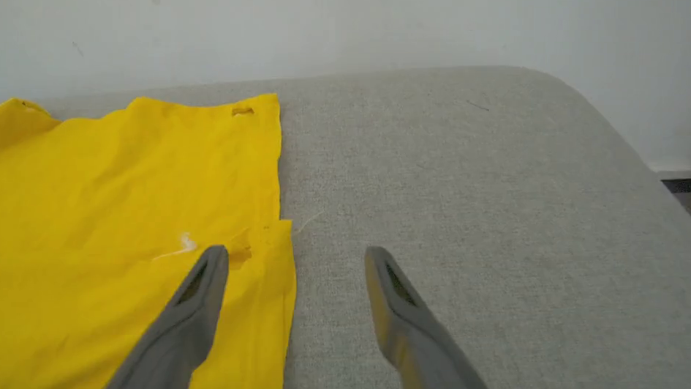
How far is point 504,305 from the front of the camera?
20.5 cm

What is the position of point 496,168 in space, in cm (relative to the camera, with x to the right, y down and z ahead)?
(11.2, -1.9, 28.9)

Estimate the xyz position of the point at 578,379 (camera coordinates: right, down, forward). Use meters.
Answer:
(0.111, 0.089, 0.180)

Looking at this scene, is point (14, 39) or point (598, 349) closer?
point (598, 349)

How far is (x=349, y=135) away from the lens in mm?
308

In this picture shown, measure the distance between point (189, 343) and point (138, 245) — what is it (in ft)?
0.565

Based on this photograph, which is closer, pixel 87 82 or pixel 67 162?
pixel 67 162

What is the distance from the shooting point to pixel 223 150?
276 mm

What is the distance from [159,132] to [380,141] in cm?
18.6

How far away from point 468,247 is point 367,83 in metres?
0.214

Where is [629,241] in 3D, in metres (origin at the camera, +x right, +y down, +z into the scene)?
(0.178, 0.030, 0.244)

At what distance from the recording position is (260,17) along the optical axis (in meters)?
0.459

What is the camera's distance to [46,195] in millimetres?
240

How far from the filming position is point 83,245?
0.695 ft

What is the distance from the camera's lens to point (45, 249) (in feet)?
0.680

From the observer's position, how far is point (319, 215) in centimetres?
24.2

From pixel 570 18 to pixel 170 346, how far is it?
1.978 ft

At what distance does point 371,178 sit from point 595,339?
0.520 ft

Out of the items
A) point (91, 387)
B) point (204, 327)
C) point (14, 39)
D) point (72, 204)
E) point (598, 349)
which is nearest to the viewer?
point (204, 327)

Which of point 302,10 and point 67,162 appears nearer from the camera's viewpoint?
point 67,162

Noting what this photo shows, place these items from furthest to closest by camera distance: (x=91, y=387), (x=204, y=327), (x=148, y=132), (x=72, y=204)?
(x=148, y=132), (x=72, y=204), (x=91, y=387), (x=204, y=327)

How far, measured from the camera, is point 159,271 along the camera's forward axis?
19.8 cm

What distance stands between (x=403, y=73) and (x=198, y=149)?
0.769 ft
